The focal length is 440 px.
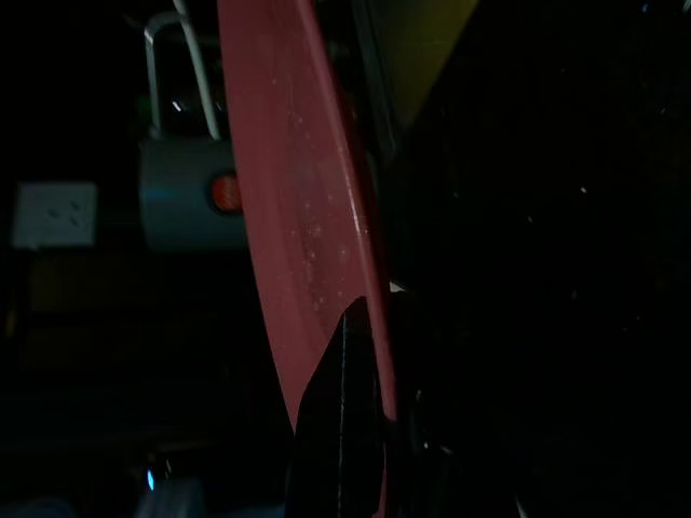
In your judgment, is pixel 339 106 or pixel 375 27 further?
pixel 375 27

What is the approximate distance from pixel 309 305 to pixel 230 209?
24.1cm

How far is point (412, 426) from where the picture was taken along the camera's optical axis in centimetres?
6.6

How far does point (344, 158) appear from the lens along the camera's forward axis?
70mm

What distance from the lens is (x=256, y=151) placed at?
0.219 metres

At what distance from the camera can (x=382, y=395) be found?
0.071 metres

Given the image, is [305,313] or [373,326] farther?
[305,313]

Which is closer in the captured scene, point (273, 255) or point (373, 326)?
point (373, 326)

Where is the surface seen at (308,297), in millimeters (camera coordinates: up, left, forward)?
(-19, 19, 208)

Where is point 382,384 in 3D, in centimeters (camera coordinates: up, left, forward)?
(-2.1, -0.6, 7.1)

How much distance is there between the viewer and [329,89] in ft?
0.230

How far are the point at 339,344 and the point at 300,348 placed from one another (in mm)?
143

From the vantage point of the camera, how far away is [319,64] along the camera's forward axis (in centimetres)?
7.1

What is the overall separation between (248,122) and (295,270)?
0.075 metres

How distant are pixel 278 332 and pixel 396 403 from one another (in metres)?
0.178

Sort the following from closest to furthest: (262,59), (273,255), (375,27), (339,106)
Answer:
1. (339,106)
2. (262,59)
3. (273,255)
4. (375,27)

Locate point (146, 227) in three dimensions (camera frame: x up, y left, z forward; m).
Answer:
(0.028, 0.192, 0.417)

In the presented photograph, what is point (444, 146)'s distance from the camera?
359 mm

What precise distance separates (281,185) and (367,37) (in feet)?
1.512

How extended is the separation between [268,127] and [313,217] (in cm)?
5.0

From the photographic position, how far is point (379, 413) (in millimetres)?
69

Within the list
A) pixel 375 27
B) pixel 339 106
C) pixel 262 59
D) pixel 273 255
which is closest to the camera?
pixel 339 106

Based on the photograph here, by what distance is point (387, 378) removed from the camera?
7.1cm
